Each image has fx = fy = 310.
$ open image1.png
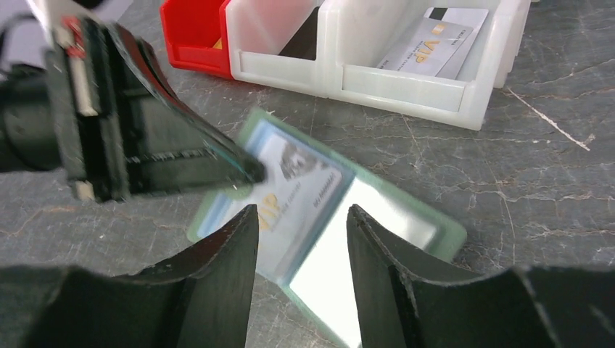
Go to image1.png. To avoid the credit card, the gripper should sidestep left.
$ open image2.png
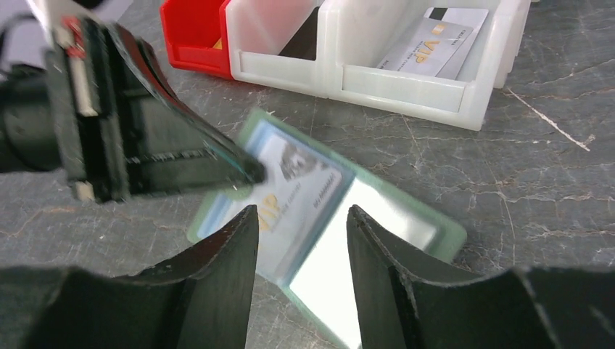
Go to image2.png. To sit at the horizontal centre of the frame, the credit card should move left.
